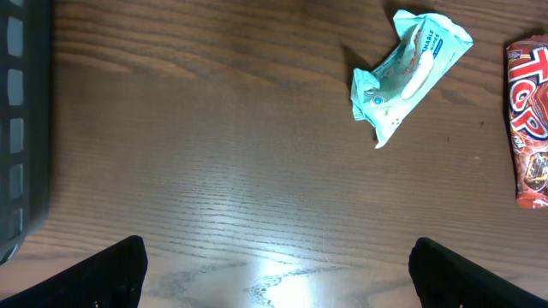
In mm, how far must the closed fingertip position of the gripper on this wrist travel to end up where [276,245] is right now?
204

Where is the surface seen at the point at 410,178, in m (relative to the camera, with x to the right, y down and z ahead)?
(0.139, 0.024, 0.287)

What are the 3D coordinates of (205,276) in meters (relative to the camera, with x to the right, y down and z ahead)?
(-0.075, 0.128, 0.291)

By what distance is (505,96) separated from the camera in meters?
0.280

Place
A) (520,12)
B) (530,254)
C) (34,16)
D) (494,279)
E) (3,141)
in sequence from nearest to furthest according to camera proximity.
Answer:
(494,279) → (3,141) → (34,16) → (520,12) → (530,254)

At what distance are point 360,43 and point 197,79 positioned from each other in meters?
0.161

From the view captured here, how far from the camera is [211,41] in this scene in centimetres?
26.2

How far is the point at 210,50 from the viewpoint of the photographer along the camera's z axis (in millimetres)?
262

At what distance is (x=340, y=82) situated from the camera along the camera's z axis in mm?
271

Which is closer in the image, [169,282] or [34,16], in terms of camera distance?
[34,16]

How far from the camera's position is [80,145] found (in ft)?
0.882

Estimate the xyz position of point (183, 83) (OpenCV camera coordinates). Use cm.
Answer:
(-8.9, -6.8, 26.5)

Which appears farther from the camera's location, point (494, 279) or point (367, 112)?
point (367, 112)

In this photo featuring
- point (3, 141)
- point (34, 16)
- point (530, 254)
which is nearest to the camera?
point (3, 141)

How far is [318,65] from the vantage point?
268 millimetres

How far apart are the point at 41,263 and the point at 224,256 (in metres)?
0.187

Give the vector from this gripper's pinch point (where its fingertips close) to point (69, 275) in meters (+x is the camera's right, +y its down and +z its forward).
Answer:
(-0.049, -0.004, -0.028)

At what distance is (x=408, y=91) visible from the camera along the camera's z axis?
0.233 m

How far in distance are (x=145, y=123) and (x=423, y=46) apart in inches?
10.15

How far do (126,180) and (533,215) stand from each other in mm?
430

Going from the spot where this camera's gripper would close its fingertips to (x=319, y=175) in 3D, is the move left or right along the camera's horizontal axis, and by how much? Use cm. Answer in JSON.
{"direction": "right", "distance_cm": 4.5}

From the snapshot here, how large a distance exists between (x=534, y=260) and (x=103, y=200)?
18.31 inches

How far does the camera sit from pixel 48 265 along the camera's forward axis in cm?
28.2

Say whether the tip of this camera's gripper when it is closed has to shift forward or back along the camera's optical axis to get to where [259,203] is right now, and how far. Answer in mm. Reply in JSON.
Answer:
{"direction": "forward", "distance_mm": 188}

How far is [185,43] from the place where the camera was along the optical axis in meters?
0.261

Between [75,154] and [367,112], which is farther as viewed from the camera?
[75,154]
